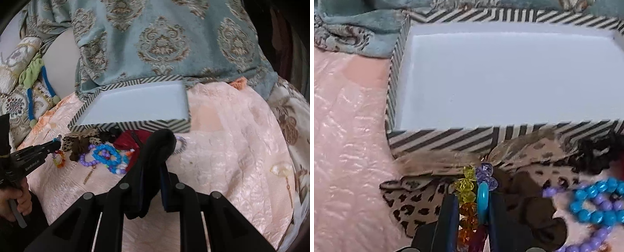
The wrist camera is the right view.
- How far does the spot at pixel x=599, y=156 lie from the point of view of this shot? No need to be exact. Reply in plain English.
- The camera depth at the spot at pixel x=599, y=156 is 8 in.
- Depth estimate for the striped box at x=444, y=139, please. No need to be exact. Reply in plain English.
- From the viewpoint of this photo, the striped box at x=444, y=139 is 8 in away.
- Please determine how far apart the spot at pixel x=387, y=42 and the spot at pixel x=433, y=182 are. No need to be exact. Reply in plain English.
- Straight-line distance, the spot at pixel x=387, y=42 to the spot at pixel x=433, y=182: 10 in.
